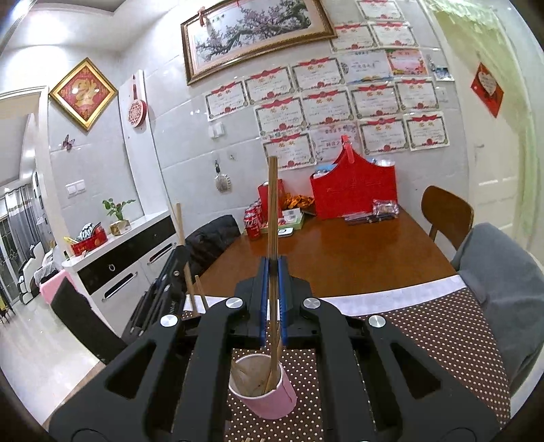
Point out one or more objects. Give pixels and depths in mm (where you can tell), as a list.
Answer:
- darker chopstick (272, 203): 135 mm
- red bag (353, 190): 912 mm
- wooden table (340, 251): 676 mm
- brown dotted placemat (424, 326): 285 mm
- white cabinet (112, 258): 933 mm
- pink paper cup (261, 390)

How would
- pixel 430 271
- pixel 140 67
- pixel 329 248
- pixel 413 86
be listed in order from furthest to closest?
pixel 140 67 > pixel 413 86 > pixel 329 248 > pixel 430 271

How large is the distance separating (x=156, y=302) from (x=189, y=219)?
1.428m

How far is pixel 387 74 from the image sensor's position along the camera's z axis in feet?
2.761

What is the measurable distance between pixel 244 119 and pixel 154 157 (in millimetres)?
777

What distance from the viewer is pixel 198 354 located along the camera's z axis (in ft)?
0.165

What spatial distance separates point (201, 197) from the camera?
1.381m

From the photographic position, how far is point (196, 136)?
49.14 inches

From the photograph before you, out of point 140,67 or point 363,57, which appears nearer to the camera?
point 363,57

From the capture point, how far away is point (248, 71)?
1.031 metres

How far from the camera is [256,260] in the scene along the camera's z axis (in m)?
0.750

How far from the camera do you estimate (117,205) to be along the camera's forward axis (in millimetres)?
1188

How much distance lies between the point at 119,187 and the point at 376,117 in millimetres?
1848

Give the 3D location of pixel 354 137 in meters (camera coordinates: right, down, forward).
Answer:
(0.434, -0.385, 1.015)

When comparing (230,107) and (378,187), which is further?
(230,107)

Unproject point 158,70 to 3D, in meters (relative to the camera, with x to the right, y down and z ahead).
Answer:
(-0.861, -1.045, 1.147)

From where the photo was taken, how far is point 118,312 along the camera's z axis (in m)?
0.872

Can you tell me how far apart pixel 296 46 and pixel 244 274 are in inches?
46.56
